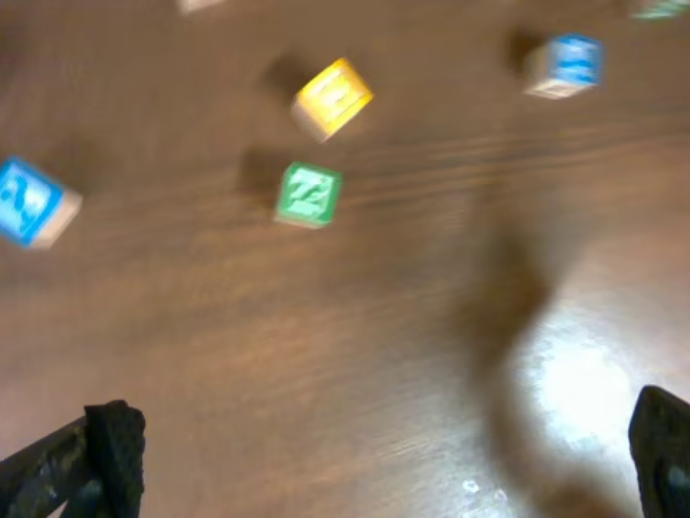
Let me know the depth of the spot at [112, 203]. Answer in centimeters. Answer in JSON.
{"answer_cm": 29}

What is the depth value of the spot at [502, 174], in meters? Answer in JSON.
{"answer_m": 0.36}

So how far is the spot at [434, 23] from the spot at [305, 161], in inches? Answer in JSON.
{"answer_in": 6}

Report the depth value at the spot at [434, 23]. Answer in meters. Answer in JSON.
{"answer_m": 0.35}

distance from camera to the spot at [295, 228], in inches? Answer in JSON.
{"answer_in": 13}

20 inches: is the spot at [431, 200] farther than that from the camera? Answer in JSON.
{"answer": false}

